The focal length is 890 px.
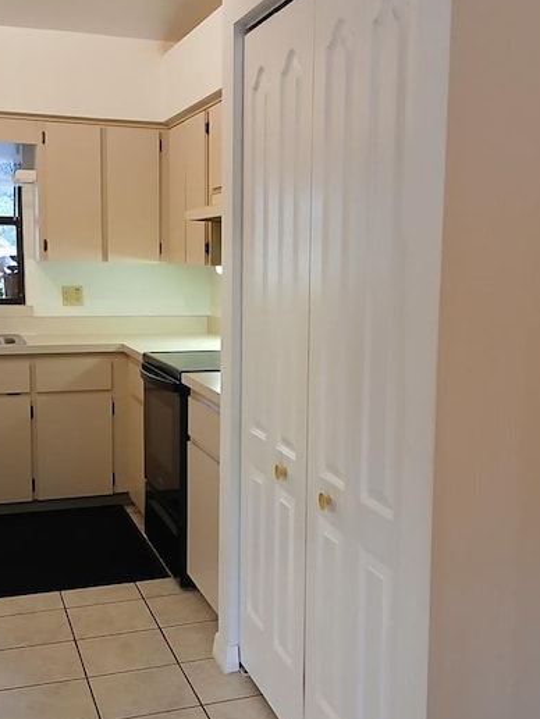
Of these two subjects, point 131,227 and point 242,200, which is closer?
point 242,200

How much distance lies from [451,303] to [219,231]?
8.49ft

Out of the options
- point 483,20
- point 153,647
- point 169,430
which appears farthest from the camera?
point 169,430

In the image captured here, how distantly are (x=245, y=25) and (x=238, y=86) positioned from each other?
6.9 inches

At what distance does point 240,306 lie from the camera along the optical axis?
2.74 metres

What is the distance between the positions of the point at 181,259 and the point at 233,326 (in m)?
1.79

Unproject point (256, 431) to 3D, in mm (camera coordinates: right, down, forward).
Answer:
(-39, 215, 2647)

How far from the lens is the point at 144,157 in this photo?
185 inches

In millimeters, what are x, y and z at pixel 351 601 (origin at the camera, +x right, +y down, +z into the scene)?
(191, 568, 2083)

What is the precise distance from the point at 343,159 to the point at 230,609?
1.54 metres

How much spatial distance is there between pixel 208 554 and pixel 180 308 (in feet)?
7.29

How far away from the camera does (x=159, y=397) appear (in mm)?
3755

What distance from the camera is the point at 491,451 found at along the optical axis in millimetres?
1671

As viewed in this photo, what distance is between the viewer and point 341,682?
7.06 feet

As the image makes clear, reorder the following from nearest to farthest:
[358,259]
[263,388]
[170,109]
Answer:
[358,259] < [263,388] < [170,109]

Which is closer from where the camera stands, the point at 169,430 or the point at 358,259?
the point at 358,259

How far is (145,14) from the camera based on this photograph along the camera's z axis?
14.6 feet

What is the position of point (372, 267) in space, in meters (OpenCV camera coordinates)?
(0.22, -0.20, 1.93)

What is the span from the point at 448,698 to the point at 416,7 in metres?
1.33

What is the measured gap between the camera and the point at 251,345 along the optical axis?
268 cm

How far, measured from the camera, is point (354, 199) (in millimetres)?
1992

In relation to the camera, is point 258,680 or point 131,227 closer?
point 258,680

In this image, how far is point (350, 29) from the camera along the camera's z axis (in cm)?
201
